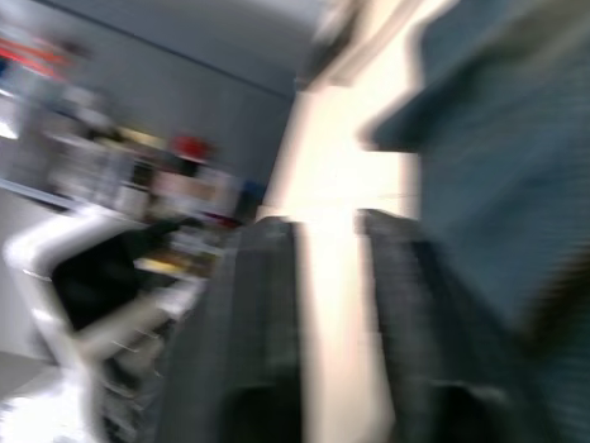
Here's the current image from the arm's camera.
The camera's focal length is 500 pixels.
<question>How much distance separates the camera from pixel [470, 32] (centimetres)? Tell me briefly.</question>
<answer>It's 33.5 centimeters away.</answer>
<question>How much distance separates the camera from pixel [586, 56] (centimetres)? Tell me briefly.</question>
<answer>It's 22.9 centimeters away.</answer>
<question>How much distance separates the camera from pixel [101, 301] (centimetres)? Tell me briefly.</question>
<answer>It's 23.3 centimeters away.</answer>
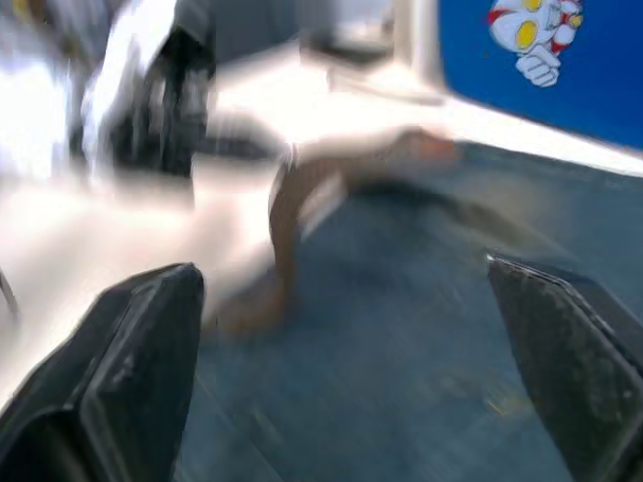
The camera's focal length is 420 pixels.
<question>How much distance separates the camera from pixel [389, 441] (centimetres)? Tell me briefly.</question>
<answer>It's 23.7 centimeters away.</answer>
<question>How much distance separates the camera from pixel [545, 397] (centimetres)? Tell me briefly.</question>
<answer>It's 7.7 centimeters away.</answer>
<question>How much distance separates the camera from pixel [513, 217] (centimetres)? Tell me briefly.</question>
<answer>It's 34.9 centimeters away.</answer>
